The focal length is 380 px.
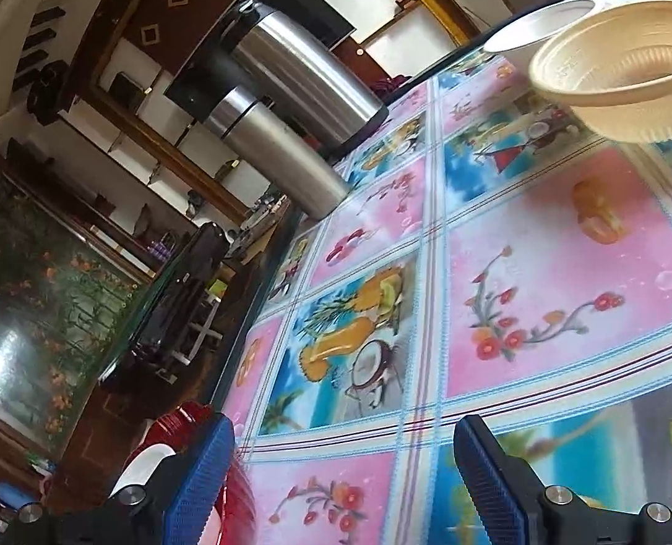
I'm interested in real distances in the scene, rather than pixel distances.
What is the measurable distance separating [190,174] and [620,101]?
3128 millimetres

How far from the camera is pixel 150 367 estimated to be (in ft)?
5.048

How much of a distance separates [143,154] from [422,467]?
10.884 feet

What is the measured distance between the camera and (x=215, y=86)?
230.5 cm

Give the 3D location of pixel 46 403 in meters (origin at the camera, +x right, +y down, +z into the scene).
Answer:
(-2.169, 0.894, 2.097)

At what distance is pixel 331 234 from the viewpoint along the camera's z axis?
0.398m

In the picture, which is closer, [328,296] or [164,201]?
[328,296]

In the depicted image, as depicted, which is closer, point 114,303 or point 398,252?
point 398,252

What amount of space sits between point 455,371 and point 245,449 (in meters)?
0.167

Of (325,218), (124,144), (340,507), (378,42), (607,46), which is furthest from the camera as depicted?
(124,144)

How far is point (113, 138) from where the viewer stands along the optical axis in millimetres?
2685

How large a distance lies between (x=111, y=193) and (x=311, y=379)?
12.227ft

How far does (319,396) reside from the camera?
22.9 cm

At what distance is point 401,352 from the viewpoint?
20.0 cm

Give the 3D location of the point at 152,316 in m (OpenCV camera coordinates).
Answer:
(-0.813, 0.178, 1.543)

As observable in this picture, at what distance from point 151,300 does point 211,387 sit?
153.0cm

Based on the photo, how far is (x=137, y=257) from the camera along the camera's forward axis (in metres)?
3.284

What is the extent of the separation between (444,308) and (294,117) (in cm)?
48.7

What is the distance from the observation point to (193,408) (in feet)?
0.762

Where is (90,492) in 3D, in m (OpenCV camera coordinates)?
(-1.760, 1.481, 1.932)

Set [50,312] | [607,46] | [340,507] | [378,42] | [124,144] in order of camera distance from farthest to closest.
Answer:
[124,144], [50,312], [378,42], [607,46], [340,507]

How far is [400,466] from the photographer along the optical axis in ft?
0.489
